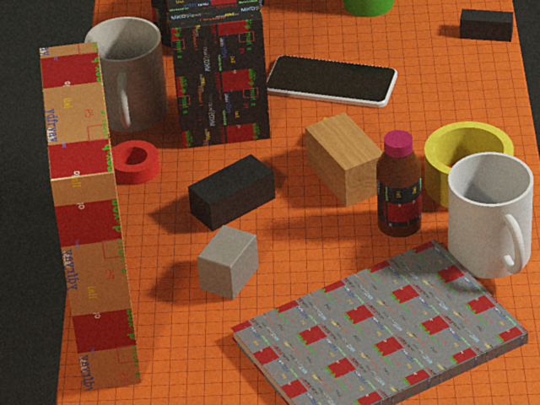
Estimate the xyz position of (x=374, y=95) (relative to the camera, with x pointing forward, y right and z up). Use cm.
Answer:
(240.5, 12.0, 12.3)

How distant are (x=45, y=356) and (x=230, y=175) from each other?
1065mm

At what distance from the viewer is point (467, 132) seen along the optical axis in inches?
90.22

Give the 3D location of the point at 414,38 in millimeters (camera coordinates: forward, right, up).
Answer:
(2500, 173, 196)

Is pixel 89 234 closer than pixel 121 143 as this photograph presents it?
Yes

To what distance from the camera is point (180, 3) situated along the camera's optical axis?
7.511 ft

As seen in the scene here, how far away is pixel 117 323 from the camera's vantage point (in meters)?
2.023

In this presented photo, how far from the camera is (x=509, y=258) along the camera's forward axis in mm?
2150

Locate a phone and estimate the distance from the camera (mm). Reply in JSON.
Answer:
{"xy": [332, 81], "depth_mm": 2430}

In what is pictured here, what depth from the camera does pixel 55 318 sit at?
3.311 meters

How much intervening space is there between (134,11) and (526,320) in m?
0.718

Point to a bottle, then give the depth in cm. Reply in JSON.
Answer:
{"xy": [398, 186], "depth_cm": 218.1}

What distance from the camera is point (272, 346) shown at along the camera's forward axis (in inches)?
82.20

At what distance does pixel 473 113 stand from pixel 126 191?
40.8 cm

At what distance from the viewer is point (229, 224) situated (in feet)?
7.409

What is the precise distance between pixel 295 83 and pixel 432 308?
419 mm

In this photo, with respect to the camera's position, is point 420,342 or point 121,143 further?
point 121,143

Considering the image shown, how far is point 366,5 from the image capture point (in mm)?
2524
